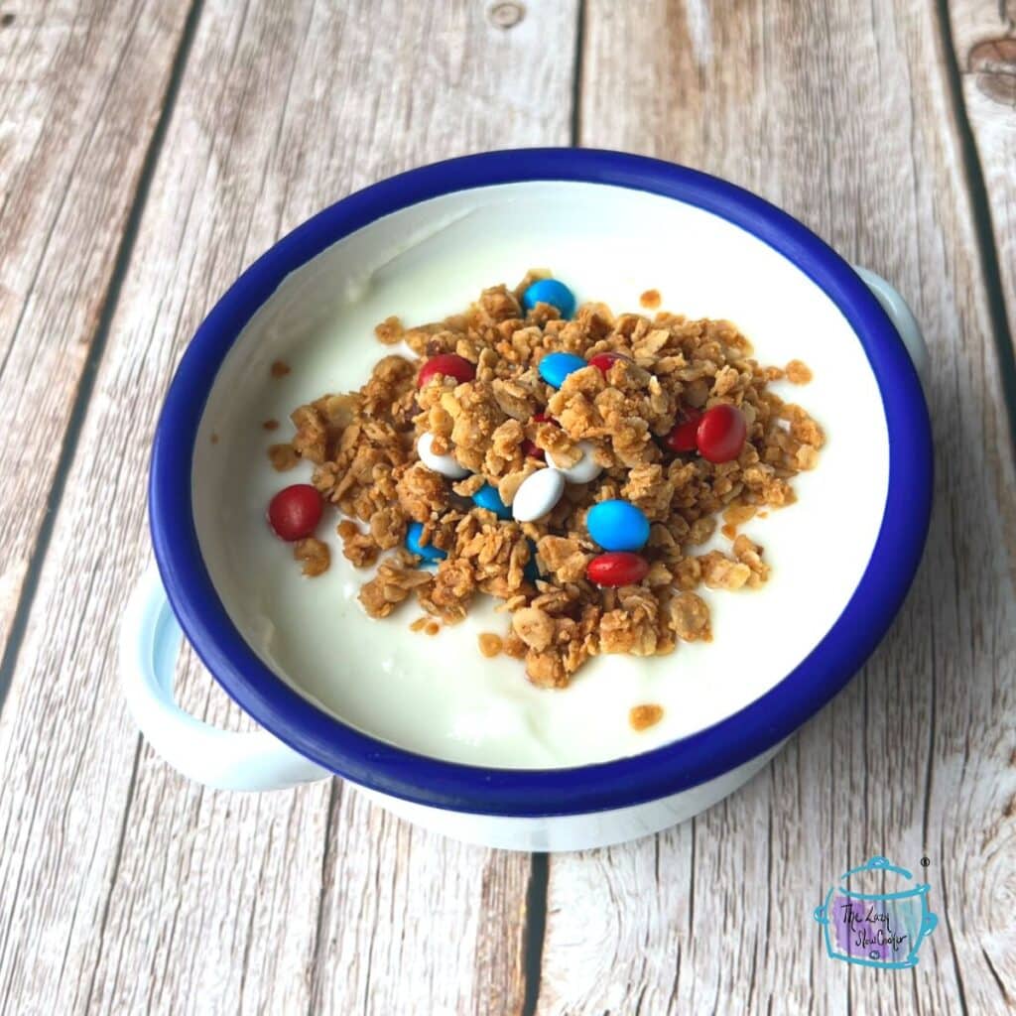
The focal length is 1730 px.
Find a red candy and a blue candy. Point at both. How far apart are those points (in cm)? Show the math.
Red candy: at (617, 569), depth ≈ 33.8 cm
Blue candy: at (618, 525), depth ≈ 33.9 cm
Offset in the image plane ≈ 0.9 cm
Depth offset = 33.9 - 33.8 = 0.1 cm
Distance = √(offset in the image plane² + depth offset²) = √(0.9² + 0.1²) = 0.9 cm
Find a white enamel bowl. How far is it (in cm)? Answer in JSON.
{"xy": [440, 686], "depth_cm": 34.5}
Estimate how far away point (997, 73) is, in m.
0.472
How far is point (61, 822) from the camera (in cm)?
38.5
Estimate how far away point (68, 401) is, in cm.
44.5
